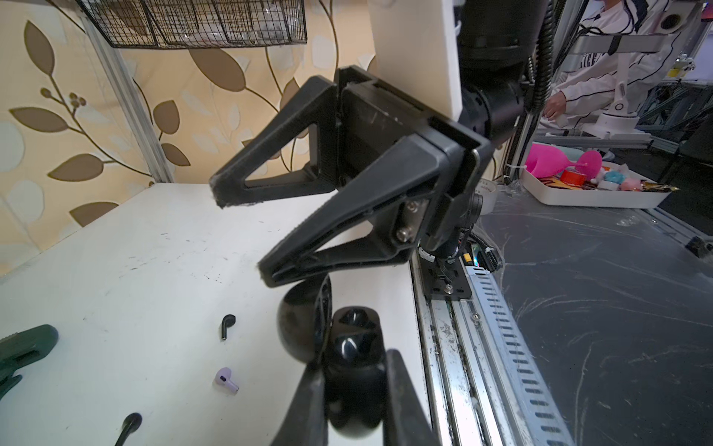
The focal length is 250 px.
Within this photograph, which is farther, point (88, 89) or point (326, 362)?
point (88, 89)

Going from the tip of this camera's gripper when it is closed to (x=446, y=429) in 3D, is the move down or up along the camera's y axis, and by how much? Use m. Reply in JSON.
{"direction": "down", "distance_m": 0.144}

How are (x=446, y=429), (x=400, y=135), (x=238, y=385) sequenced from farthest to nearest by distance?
(x=238, y=385), (x=446, y=429), (x=400, y=135)

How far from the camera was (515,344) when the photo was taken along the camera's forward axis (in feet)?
1.035

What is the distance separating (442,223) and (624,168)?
81.0 cm

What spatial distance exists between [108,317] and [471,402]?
0.496 m

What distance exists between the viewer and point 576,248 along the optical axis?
18.14 inches

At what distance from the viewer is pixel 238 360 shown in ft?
1.010

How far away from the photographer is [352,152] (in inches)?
5.99

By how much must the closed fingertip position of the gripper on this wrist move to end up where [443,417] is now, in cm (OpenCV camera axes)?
(9.2, 13.8, 16.5)

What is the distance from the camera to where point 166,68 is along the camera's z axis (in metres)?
0.631

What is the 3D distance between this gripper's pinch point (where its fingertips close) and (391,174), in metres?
0.070

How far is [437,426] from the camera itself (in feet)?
0.829

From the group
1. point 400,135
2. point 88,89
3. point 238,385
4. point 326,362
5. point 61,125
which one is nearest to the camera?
point 326,362

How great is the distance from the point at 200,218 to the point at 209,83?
13.20 inches

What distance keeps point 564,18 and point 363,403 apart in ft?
2.335

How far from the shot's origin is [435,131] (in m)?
0.107

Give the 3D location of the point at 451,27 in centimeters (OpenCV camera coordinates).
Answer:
(3.5, -6.6, 9.0)

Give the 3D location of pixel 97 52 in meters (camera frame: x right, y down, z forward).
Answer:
(-0.615, -0.378, 0.593)

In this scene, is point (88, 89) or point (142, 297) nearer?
point (142, 297)

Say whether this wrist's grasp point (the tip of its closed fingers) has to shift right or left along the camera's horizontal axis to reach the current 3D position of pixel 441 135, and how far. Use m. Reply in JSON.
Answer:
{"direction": "right", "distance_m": 0.037}

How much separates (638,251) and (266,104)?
0.845 m

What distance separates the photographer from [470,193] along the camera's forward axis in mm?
121

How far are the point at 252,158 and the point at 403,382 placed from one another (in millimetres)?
107

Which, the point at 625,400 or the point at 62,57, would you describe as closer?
the point at 625,400

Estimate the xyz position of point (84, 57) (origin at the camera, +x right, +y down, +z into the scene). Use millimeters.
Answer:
(-622, -352, 570)

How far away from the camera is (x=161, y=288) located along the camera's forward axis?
40.2cm
